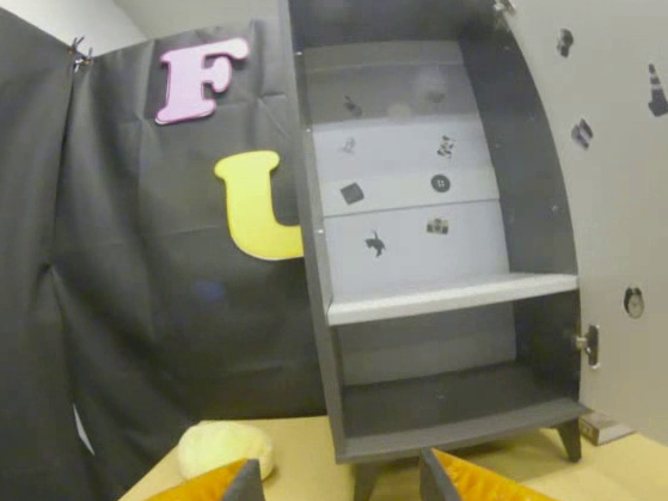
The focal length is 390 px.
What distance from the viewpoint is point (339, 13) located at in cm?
58.9

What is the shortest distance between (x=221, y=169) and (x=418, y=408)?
0.73 meters

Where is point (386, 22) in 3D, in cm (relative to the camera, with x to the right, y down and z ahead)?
(10.4, -53.7, 64.1)

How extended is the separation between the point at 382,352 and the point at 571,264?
1.233 ft

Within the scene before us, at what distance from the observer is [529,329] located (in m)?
0.59

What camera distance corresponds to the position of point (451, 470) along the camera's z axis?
115 mm

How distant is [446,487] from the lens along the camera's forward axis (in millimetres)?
102

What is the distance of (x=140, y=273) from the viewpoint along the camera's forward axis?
830mm

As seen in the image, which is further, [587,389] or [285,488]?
[285,488]

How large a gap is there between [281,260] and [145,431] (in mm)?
647

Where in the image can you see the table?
(654,487)

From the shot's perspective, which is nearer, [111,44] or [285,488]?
[285,488]

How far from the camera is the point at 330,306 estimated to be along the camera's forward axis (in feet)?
1.57

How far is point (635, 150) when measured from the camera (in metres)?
0.28

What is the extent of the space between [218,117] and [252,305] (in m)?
0.57

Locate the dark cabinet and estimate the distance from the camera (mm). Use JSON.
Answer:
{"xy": [415, 194], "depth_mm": 719}

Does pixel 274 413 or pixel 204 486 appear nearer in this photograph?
pixel 204 486

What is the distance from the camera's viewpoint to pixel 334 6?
55.7 cm

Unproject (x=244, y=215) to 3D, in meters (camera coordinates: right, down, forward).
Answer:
(-0.205, -0.091, 0.845)
